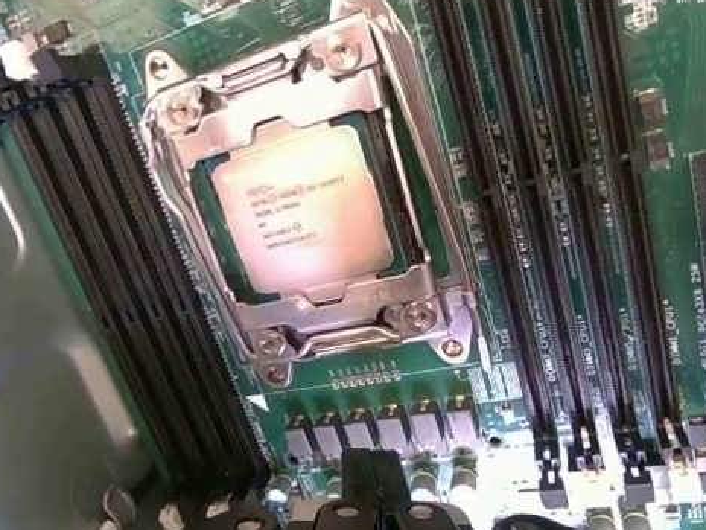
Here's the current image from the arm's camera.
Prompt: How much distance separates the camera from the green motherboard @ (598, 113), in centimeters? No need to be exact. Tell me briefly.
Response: From the lens, the green motherboard @ (598, 113) is about 14 centimeters away.

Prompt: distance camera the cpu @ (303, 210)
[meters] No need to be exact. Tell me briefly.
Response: The cpu @ (303, 210) sits 0.16 meters from the camera.

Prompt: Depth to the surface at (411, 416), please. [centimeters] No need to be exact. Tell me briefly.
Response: From where the picture was taken, the surface at (411, 416) is about 17 centimeters away.

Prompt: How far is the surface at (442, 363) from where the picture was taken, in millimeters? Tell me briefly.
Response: From the lens, the surface at (442, 363) is about 172 millimeters away.

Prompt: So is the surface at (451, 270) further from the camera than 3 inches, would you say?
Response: yes

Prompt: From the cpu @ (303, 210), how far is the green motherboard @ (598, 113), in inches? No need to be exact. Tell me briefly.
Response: Taking depth into account, the cpu @ (303, 210) and the green motherboard @ (598, 113) are 3 inches apart.

